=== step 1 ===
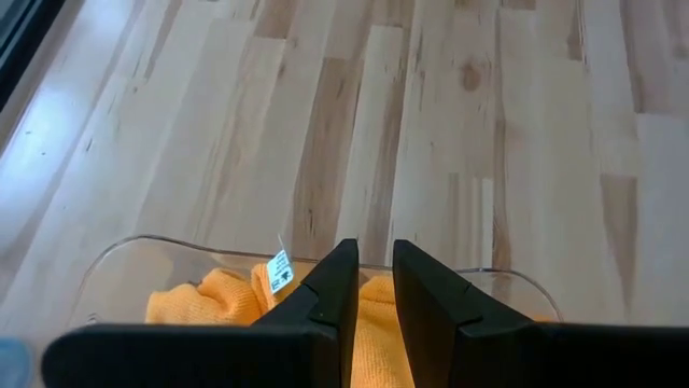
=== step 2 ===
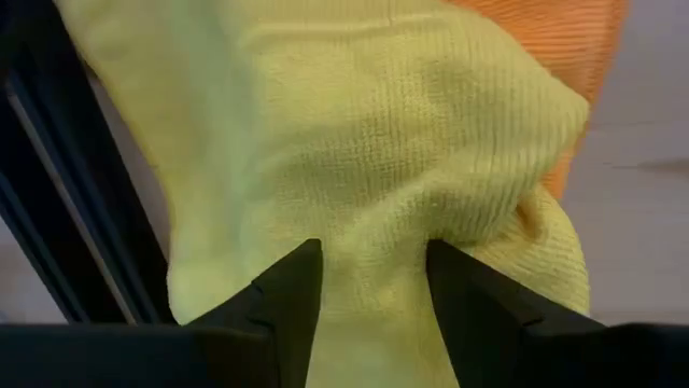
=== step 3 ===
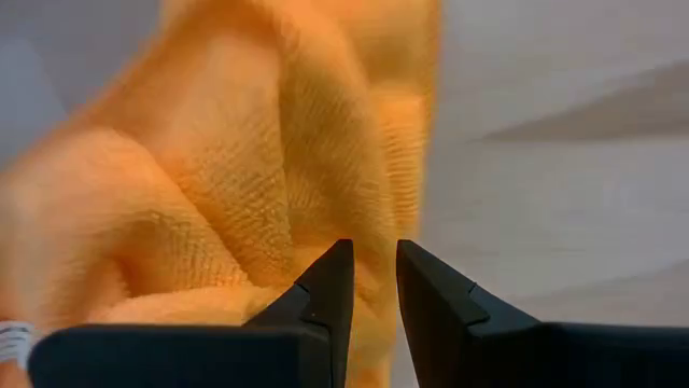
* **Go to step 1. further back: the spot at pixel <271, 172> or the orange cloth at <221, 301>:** the spot at pixel <271, 172>
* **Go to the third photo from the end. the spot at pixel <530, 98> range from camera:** 34.2 cm
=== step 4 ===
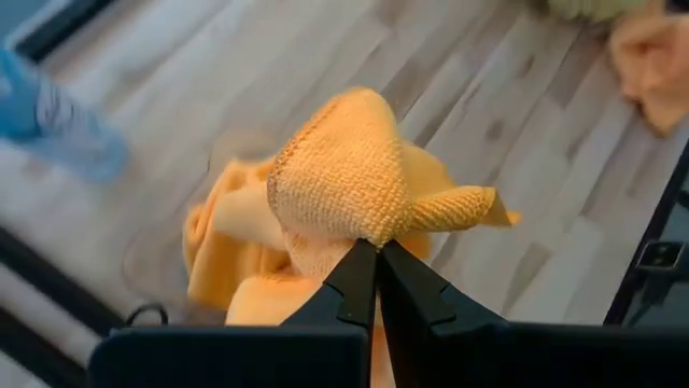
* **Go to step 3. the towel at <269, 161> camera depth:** 10.0 cm
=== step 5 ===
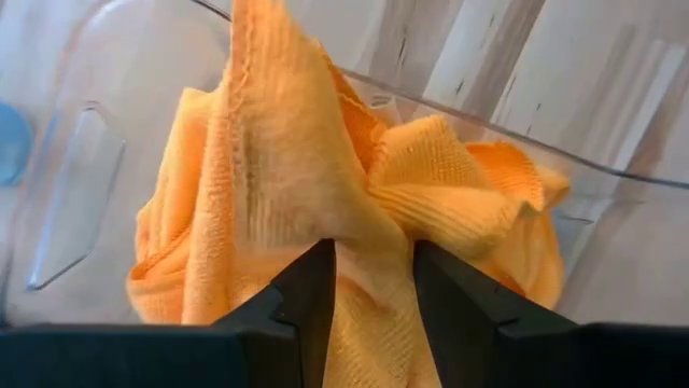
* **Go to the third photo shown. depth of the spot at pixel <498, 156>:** 12.8 cm
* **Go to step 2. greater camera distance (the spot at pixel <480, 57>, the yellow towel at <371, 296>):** the yellow towel at <371, 296>
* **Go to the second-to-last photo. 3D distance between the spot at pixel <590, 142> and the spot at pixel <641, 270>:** 18.3 cm
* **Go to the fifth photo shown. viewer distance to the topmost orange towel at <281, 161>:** 10.3 cm
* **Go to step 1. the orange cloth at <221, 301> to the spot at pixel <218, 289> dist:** 0.9 cm
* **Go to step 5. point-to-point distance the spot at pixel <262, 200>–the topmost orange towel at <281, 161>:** 1.5 cm
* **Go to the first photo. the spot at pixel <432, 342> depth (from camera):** 7.1 cm
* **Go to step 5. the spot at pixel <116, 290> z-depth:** 23.3 cm
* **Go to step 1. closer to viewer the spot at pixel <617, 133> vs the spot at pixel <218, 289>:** the spot at pixel <218, 289>
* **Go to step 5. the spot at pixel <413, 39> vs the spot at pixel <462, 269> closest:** the spot at pixel <462, 269>
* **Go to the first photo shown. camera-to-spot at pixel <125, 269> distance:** 29.6 cm
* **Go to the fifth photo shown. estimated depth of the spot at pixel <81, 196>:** 22.9 cm
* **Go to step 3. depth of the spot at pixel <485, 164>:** 12.9 cm
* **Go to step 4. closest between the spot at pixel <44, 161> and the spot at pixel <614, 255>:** the spot at pixel <44, 161>
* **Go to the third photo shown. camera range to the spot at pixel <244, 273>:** 10.3 cm
